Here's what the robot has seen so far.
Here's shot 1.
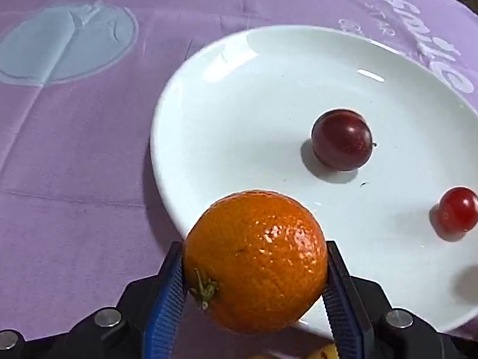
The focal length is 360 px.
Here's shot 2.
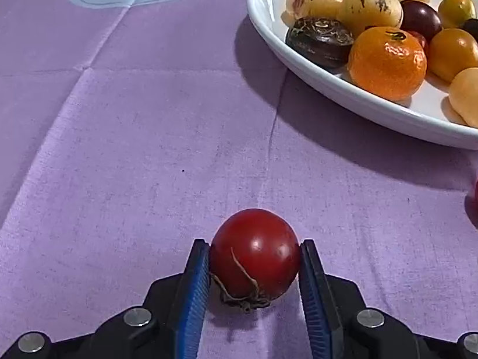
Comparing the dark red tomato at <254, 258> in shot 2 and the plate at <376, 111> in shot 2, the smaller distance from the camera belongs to the dark red tomato.
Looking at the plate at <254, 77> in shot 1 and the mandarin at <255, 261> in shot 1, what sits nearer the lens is the mandarin.
